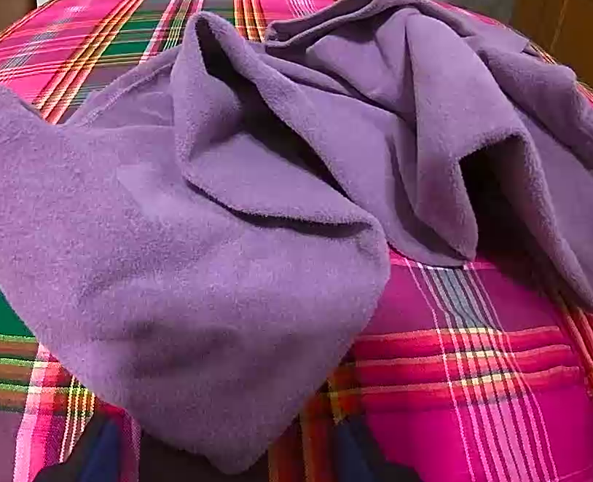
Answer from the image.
For this photo, is the surface at (240, 261) or the surface at (467, 261) closer to the camera? The surface at (240, 261).
How far back from the lens is the surface at (568, 374) (cm)? 15.0 centimetres.
In terms of depth, which comes first from the camera: the surface at (480, 61) or the surface at (521, 169)? The surface at (521, 169).
What is the distance between the camera and the surface at (268, 327) (cm)? 12.4 centimetres.
How far from the camera would you say the surface at (254, 263) is (cm)? 13.9 centimetres.
Please give distance of the surface at (480, 61) from the surface at (254, 263). Report lengths in cm. 12.8 centimetres.
